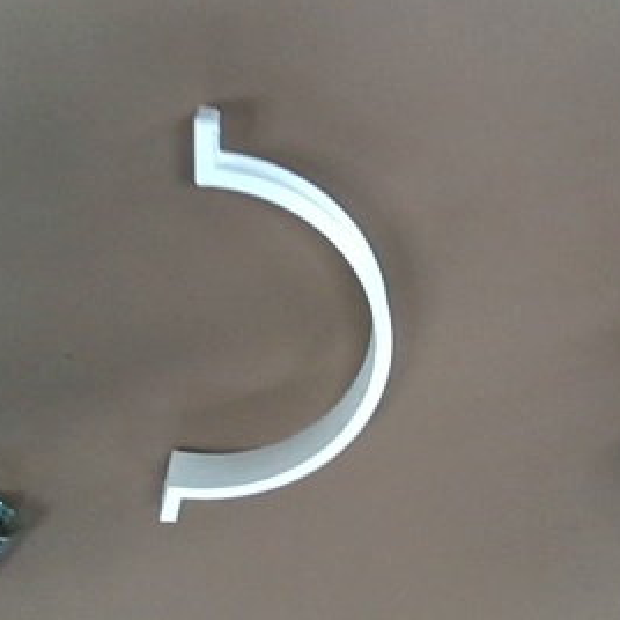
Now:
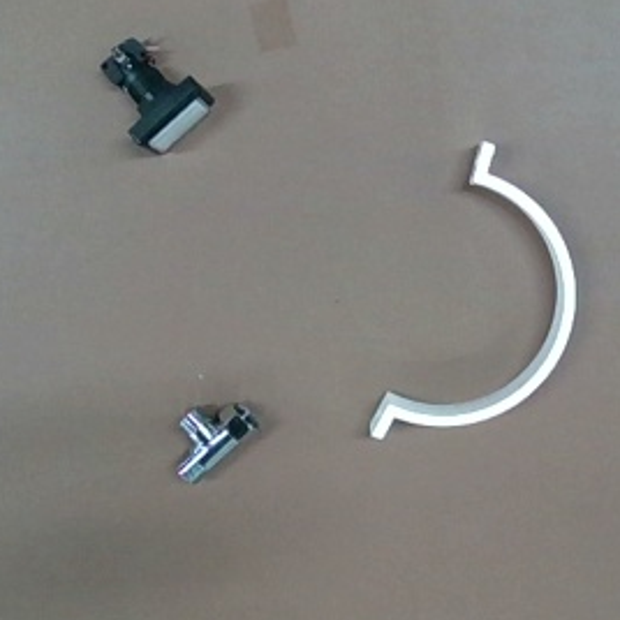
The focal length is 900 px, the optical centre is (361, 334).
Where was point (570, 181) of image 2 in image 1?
[351, 131]
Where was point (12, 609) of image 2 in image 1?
out of view
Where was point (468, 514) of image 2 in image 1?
[317, 557]
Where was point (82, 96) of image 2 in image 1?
out of view
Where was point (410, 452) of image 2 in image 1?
[224, 507]
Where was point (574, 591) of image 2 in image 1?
[467, 606]
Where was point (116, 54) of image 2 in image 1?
out of view
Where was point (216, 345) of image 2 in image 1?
out of view
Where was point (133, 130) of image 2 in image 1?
out of view
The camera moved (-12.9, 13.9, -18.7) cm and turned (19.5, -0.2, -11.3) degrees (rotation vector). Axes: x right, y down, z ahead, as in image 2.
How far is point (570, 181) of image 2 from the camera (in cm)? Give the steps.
Same point in image 1: (351, 131)
Lens distortion: small
With the camera's turn undone = (351, 131) rotated by (-19.5, 0.2, 11.3) degrees = (364, 441)
Disparity in y = 441 - 181 = 260 px
Pixels from centre = 441 - 334 = 107 px
Depth = (focal length × move down - pixels from centre × move ahead) / disparity = (900 × 13.9 - 107 × (-18.7)) / 260 = (12510 - (-2000.9)) / 260 = 14510.9 / 260 = 55.8 cm
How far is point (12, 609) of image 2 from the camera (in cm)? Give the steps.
Same point in image 1: out of view, so can't triangulate
Estimated depth ≈ 60.0 cm
